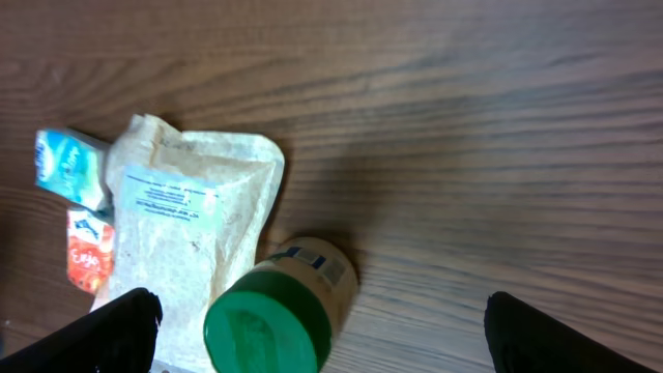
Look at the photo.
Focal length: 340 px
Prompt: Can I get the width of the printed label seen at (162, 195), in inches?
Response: 1.3 in or so.

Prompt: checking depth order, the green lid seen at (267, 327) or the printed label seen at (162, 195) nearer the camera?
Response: The green lid sits closer.

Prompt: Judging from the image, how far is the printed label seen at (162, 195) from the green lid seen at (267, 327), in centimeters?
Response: roughly 12.4 cm

